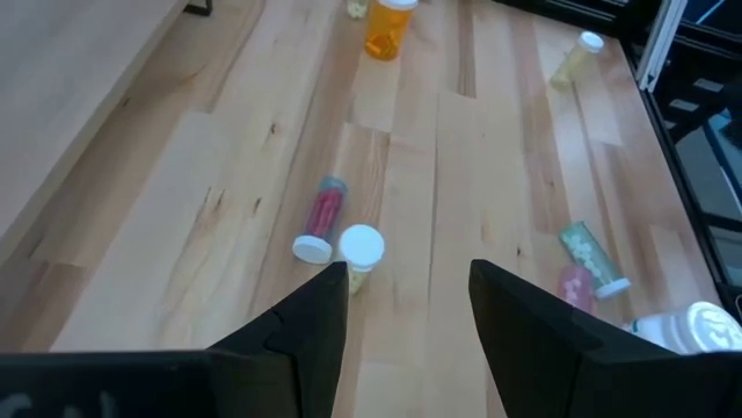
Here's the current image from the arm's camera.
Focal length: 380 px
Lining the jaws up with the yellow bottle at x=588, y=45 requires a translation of two hundred eighteen millimetres to the right and eighty-seven millimetres up.
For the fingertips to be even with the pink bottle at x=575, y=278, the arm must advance one hundred sixty-eight millimetres.
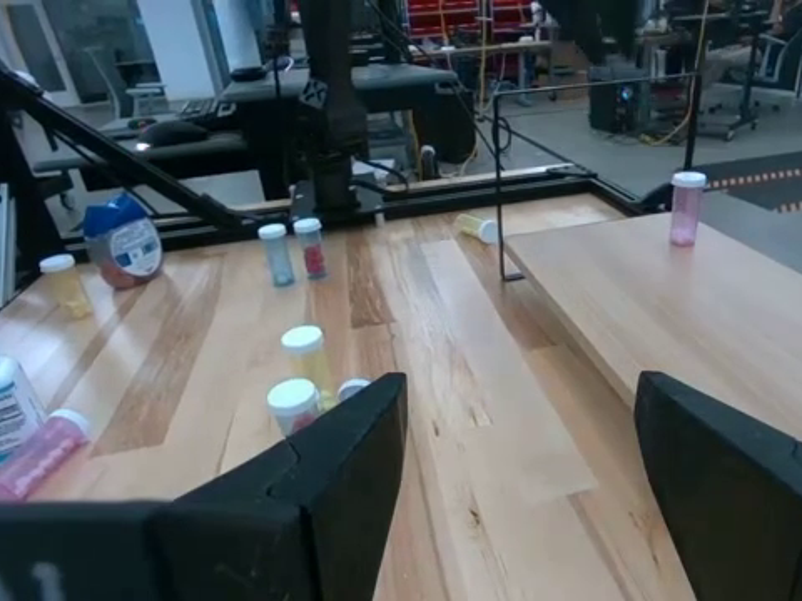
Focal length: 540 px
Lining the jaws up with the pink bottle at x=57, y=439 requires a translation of two hundred eighty-seven millimetres to the left and one hundred fifty-three millimetres down.
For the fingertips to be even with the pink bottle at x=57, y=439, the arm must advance two hundred one millimetres.
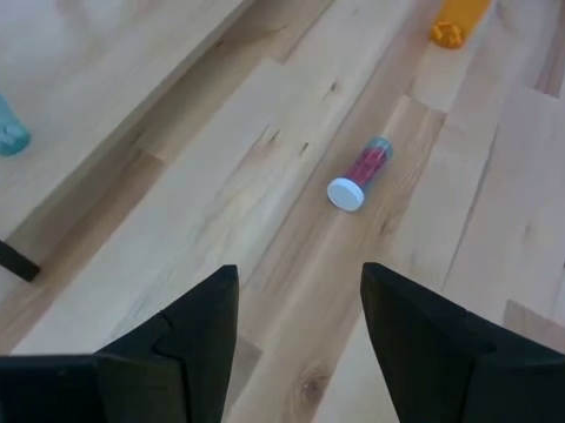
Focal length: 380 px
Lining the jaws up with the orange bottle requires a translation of one hundred seventy-eight millimetres to the right and one hundred two millimetres up.
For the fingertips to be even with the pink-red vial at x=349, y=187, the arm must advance one hundred sixty-six millimetres.
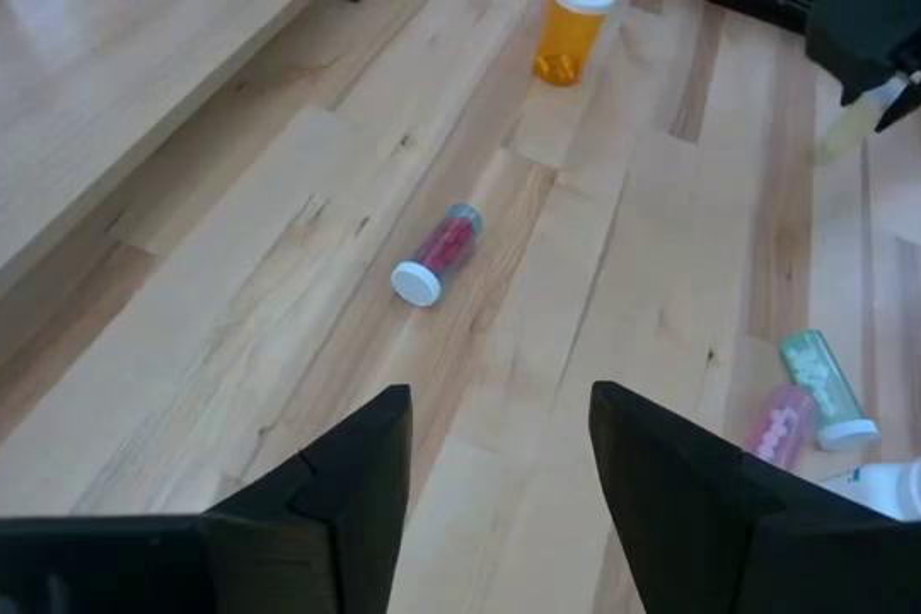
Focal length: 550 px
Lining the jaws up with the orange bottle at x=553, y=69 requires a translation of sixty-six millimetres to the right and eighty-six millimetres up.
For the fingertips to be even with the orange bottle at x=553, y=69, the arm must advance three hundred fifty-eight millimetres.
